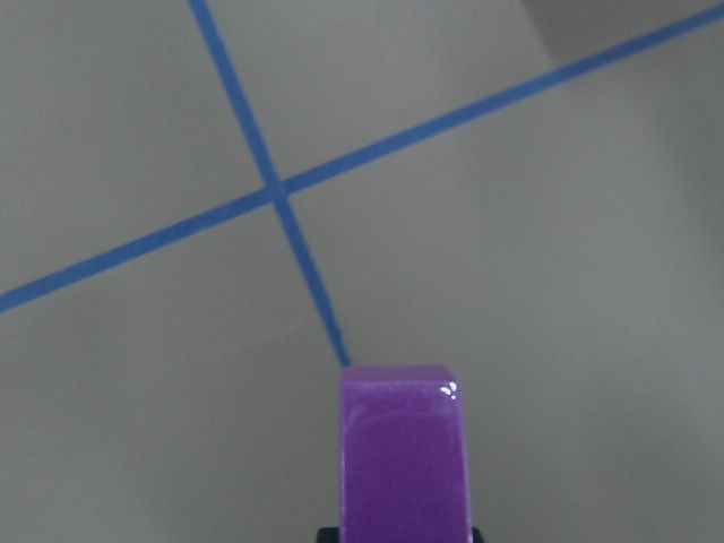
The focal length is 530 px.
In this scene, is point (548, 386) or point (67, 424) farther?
point (548, 386)

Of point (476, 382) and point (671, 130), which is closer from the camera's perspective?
point (476, 382)

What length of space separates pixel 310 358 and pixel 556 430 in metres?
0.178

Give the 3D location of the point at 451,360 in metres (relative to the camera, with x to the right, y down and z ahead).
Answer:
(0.060, 0.058, 0.355)

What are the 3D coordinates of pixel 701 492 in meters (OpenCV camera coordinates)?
(0.246, 0.158, 0.379)

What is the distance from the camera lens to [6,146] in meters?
0.313

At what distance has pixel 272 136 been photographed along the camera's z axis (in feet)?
1.109

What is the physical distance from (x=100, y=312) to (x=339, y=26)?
0.238m

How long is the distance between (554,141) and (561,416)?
192 mm

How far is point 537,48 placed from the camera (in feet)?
1.211

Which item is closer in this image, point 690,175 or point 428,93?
point 428,93

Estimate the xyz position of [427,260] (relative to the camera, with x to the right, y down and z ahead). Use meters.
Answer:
(0.043, -0.009, 0.353)

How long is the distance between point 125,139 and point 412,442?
0.280 metres

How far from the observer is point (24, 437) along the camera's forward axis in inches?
12.21

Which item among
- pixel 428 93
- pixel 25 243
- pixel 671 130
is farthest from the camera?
pixel 671 130

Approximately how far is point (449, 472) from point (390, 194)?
0.804 ft

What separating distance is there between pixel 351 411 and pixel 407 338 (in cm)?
22.3

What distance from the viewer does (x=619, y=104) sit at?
1.239 ft

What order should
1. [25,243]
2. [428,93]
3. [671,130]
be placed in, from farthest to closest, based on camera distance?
1. [671,130]
2. [428,93]
3. [25,243]

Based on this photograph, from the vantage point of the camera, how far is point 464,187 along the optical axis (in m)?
0.358

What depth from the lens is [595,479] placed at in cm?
36.7

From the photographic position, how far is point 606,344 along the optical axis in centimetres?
37.1

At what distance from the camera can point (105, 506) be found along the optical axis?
0.316 m
